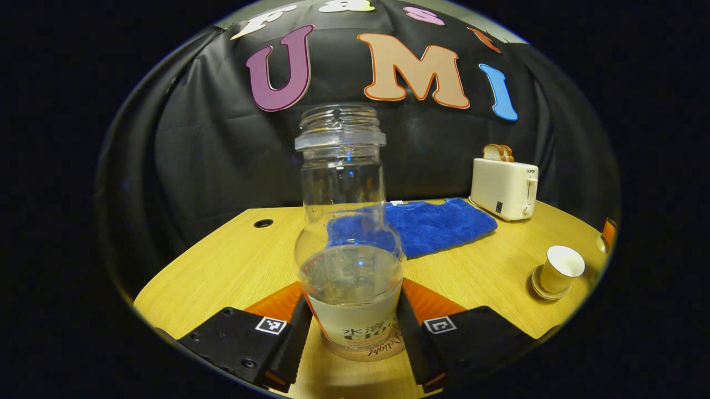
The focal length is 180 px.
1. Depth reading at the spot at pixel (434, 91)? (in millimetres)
377 millimetres
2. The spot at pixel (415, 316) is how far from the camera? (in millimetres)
76 millimetres
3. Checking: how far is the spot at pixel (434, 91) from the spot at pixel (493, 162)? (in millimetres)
283 millimetres
